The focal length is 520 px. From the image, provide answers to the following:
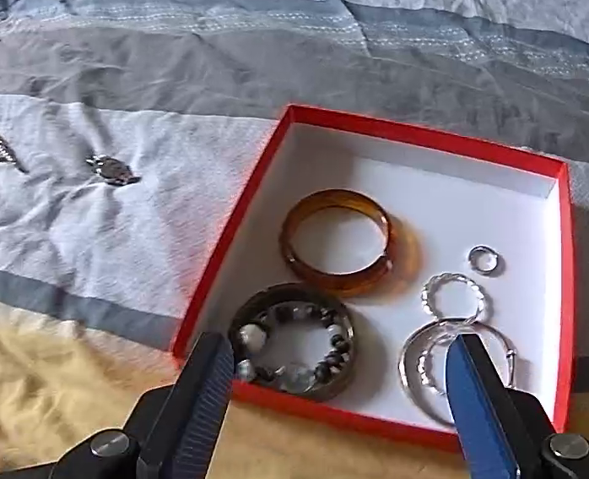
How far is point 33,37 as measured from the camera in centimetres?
53.4

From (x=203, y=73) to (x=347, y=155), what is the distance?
17.9 cm

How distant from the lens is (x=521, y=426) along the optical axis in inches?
3.23

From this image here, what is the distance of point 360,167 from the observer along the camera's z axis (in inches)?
14.71

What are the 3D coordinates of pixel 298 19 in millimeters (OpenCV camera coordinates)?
(1, -239, 535)

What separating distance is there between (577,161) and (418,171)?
0.470 ft

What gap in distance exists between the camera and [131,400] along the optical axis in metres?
0.273

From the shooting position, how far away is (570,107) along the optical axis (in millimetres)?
434

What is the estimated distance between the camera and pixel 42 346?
29.4cm

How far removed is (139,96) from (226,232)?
0.210 metres

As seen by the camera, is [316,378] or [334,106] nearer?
[316,378]

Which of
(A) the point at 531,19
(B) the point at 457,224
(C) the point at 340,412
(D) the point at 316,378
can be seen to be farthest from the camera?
(A) the point at 531,19

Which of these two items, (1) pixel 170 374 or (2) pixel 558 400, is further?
(1) pixel 170 374

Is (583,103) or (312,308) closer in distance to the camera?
(312,308)

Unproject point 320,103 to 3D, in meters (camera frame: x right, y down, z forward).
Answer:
(0.021, -0.115, 0.431)

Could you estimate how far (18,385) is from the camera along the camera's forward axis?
0.278 m

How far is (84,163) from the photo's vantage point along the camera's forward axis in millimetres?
395

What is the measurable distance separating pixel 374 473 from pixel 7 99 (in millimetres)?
456

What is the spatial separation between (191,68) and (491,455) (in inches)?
18.30

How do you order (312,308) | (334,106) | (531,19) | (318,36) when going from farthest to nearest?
1. (531,19)
2. (318,36)
3. (334,106)
4. (312,308)

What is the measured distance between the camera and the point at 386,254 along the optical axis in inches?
12.49

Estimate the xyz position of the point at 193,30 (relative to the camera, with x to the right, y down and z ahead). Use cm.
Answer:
(-11.4, -22.6, 53.1)

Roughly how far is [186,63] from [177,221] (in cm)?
20.4
